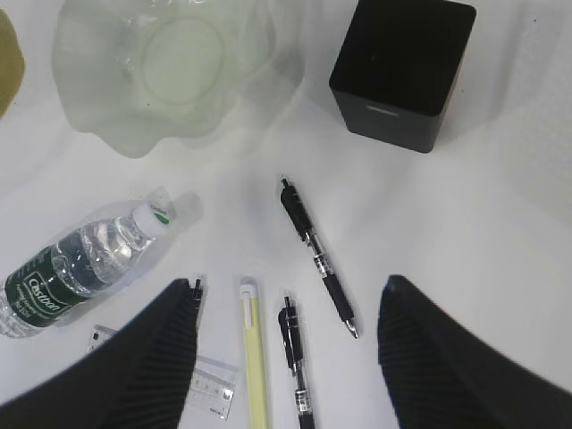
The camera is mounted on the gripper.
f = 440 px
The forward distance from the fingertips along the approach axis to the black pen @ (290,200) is 25.1 centimeters.
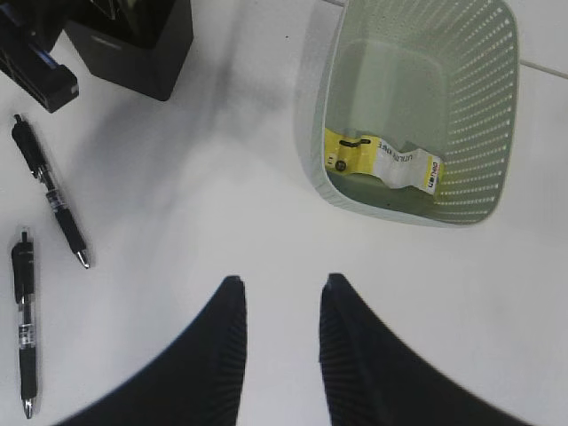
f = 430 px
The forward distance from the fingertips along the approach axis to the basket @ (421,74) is 36.1 centimeters.
